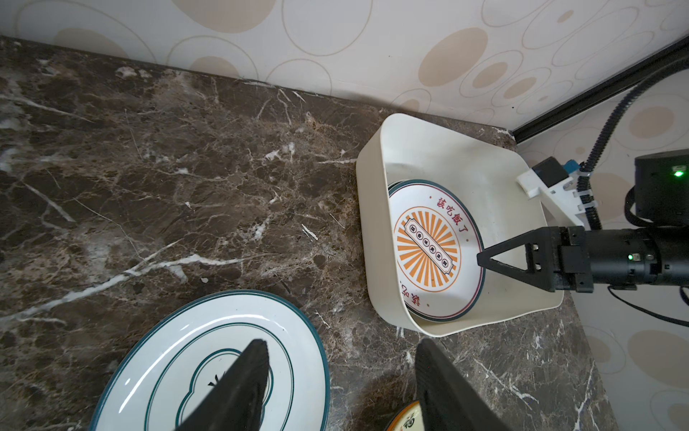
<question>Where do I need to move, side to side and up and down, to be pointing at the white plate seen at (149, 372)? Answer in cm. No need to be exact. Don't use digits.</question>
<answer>Left by fifteen centimetres, down by ten centimetres</answer>
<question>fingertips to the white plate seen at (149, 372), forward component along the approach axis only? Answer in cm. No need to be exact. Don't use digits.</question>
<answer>Six centimetres</answer>
